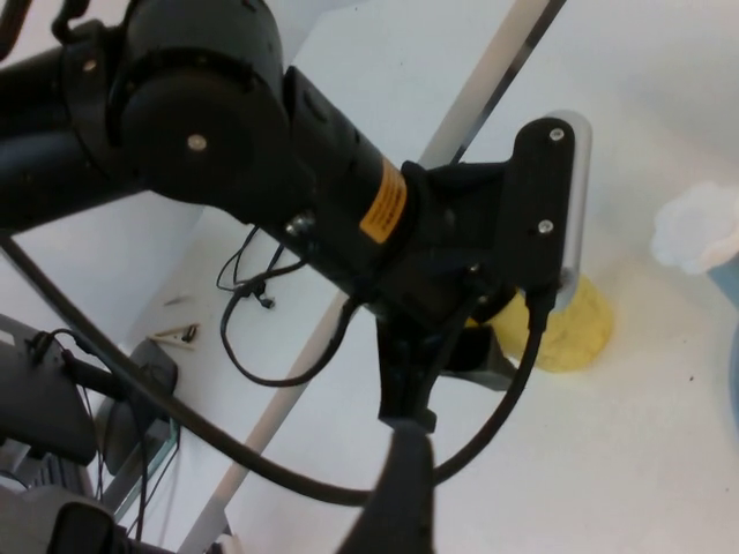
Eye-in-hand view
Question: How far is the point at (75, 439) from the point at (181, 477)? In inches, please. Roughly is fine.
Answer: In the real scene, the point at (75, 439) and the point at (181, 477) are separated by 5 inches, point to point.

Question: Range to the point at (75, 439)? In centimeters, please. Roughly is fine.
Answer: In this image, the depth of the point at (75, 439) is roughly 74 centimeters.

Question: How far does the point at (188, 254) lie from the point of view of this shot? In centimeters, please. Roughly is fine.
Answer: The z-distance from the camera to the point at (188, 254) is 115 centimeters.

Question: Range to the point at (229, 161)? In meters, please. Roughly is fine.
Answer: The distance between the lens and the point at (229, 161) is 0.24 meters.

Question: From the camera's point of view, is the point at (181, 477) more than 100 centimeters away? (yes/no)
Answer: no

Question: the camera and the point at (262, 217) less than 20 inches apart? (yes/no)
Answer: yes

